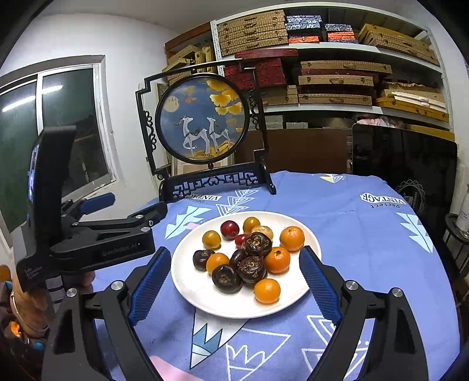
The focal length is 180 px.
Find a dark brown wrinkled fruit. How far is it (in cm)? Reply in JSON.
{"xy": [251, 269], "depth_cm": 23.6}
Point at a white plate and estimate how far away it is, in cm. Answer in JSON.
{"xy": [194, 285], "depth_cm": 26.5}
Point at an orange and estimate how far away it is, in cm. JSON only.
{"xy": [266, 289], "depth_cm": 21.4}
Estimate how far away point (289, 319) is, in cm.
19.4
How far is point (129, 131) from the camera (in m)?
1.22
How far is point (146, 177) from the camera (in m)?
1.44
